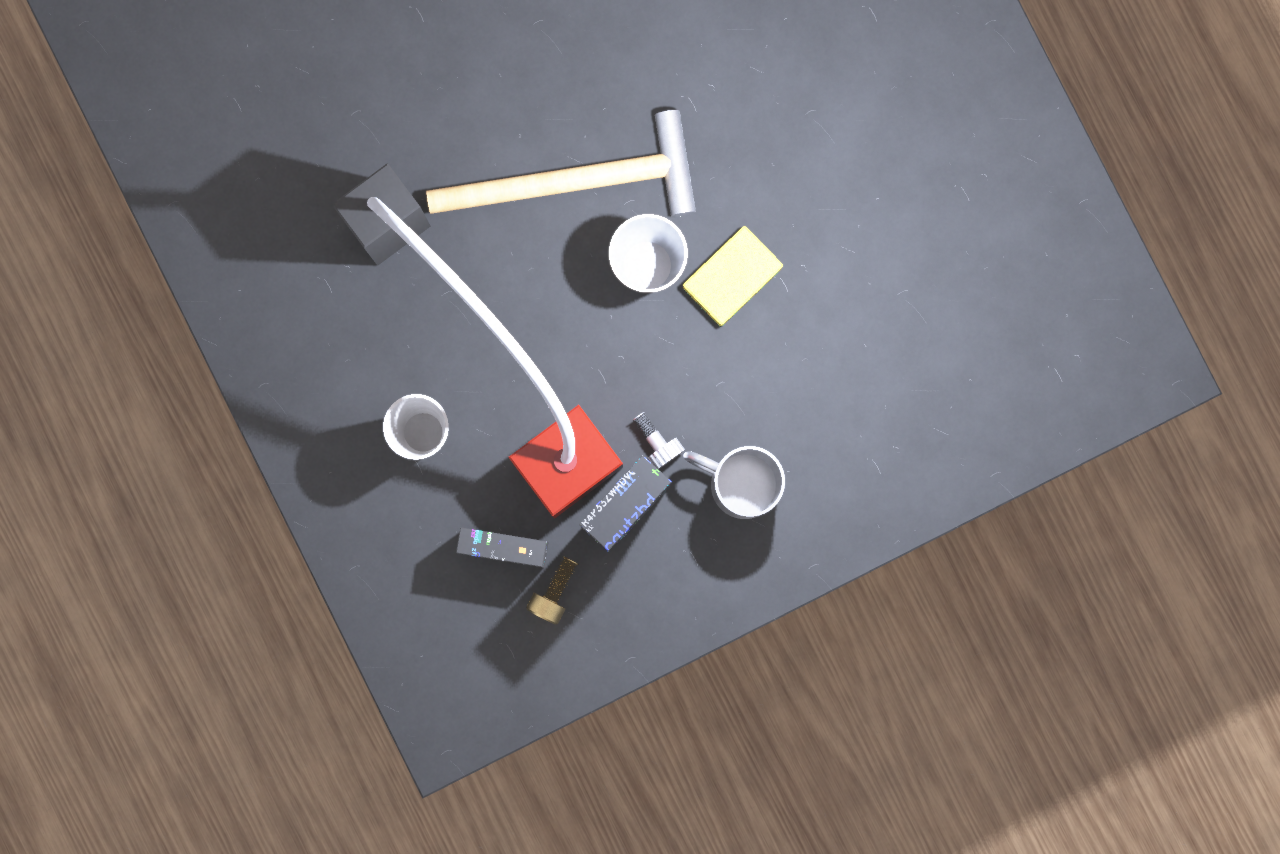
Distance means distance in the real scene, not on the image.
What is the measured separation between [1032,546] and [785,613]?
848mm

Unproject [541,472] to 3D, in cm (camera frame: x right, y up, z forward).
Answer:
(-10.1, -4.7, 273.4)

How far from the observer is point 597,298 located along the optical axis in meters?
2.84

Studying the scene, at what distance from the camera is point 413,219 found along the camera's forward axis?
273.1 cm

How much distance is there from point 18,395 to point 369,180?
107.6cm

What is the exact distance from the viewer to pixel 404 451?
2750mm

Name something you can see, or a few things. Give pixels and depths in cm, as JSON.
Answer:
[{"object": "bolt", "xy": [549, 601], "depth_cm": 278.3}, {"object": "box", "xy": [502, 547], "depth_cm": 275.3}]

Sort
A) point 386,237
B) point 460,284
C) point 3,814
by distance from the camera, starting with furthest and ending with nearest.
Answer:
point 3,814 > point 386,237 > point 460,284

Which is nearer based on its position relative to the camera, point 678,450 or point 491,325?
point 491,325

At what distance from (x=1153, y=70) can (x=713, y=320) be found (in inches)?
41.98

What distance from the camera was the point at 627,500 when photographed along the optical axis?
2645 mm

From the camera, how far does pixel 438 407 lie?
8.943ft

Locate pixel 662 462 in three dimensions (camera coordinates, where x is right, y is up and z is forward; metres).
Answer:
(0.024, -0.037, 2.794)

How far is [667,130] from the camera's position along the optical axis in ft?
9.27

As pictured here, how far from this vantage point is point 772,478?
2.83 meters

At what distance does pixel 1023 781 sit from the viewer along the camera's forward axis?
3564 millimetres

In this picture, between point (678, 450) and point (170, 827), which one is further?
point (170, 827)

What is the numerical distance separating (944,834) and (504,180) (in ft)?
4.01
